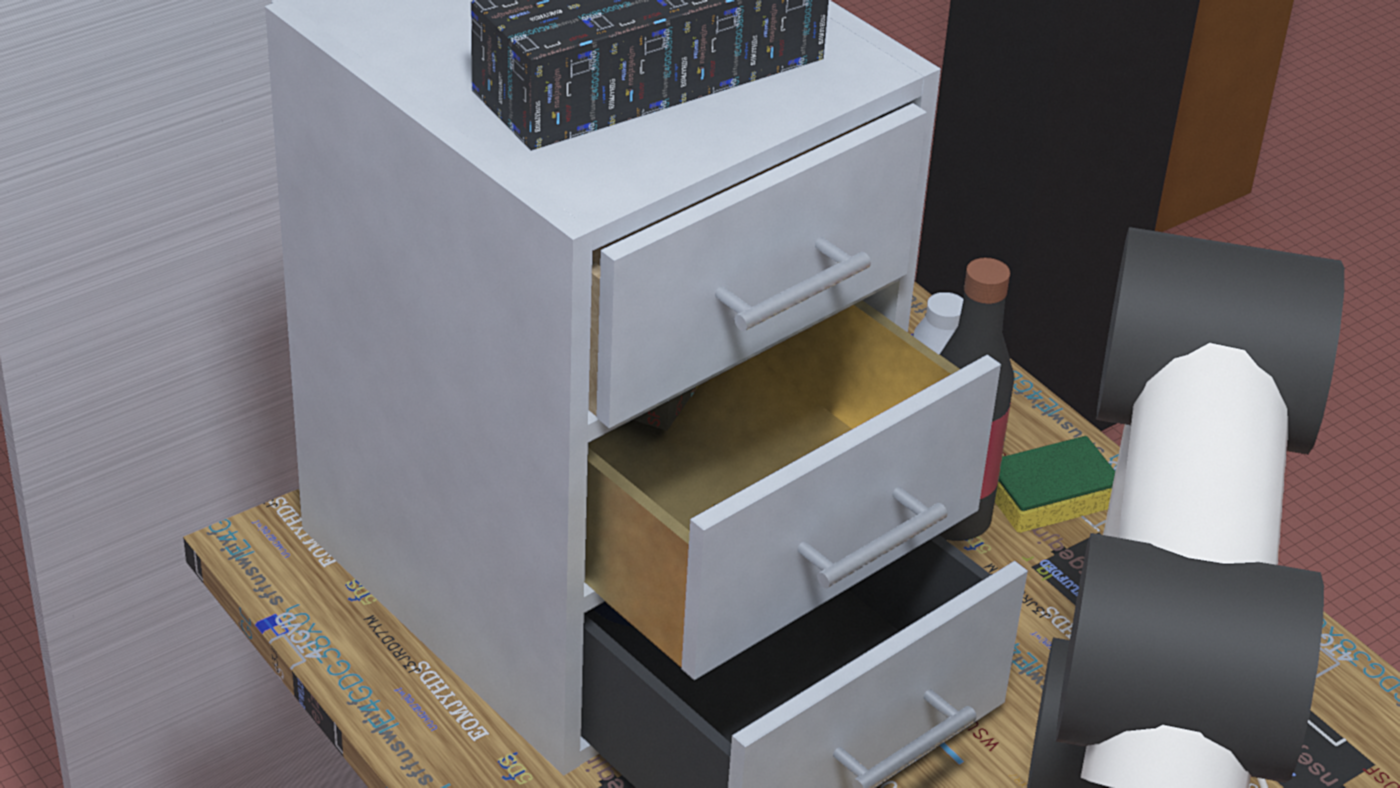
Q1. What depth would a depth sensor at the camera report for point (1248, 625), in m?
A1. 1.27 metres

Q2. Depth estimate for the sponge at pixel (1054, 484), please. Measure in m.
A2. 1.95 metres

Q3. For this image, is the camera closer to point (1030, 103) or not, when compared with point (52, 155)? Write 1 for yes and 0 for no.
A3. 0

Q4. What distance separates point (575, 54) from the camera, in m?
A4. 1.50 metres

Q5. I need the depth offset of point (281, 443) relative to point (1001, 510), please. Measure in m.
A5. 0.40 metres

